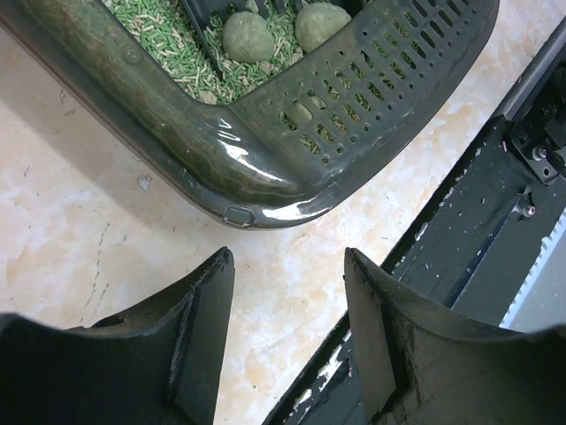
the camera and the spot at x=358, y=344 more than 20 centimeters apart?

No.

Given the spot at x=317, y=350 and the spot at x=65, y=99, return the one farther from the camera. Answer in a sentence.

As for the spot at x=317, y=350 and the spot at x=65, y=99, the farther away is the spot at x=317, y=350.

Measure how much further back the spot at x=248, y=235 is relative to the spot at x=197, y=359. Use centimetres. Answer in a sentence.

The depth of the spot at x=248, y=235 exceeds that of the spot at x=197, y=359 by 14.1 centimeters.

